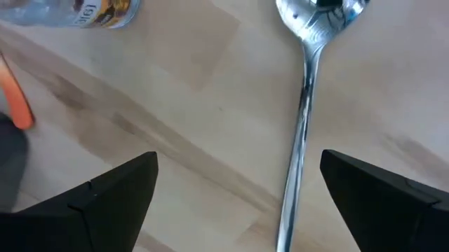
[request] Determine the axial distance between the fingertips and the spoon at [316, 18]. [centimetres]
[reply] 1.1
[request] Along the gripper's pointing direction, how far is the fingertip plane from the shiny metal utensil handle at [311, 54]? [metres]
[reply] 0.019
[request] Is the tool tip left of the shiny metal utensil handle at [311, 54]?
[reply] Yes.
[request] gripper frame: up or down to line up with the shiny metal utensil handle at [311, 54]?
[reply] up
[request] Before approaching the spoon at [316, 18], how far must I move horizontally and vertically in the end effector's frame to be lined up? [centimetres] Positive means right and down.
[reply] [+2.9, -6.4]
